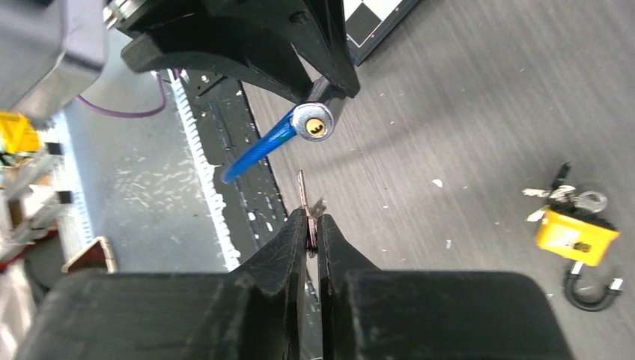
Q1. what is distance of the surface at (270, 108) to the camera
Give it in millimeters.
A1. Roughly 443 mm.

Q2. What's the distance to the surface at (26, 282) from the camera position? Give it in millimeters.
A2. Roughly 821 mm.

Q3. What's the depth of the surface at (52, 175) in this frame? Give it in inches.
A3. Roughly 28.9 in.

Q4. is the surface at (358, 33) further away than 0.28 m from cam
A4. Yep.

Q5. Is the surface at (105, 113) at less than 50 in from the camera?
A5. Yep.

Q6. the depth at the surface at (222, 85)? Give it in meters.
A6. Roughly 0.484 m.

